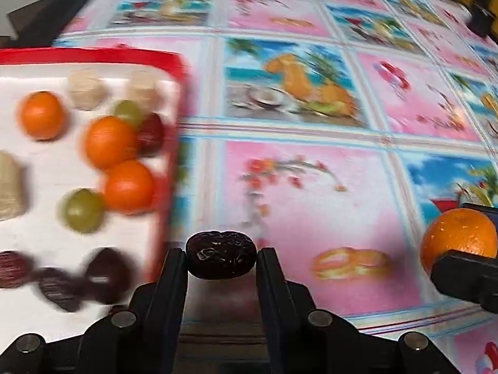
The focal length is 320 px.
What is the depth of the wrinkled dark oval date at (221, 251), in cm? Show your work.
Actual size ~ 1.8 cm
Edge pixels: (221, 232), (221, 278)
Size in the image = 278 - 232 = 46 px
Depth = focal length * actual size / size in the image = 320 * 1.8 / 46 = 12.5 cm
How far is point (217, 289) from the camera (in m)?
0.167
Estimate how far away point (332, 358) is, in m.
0.063
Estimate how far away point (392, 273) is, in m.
0.174
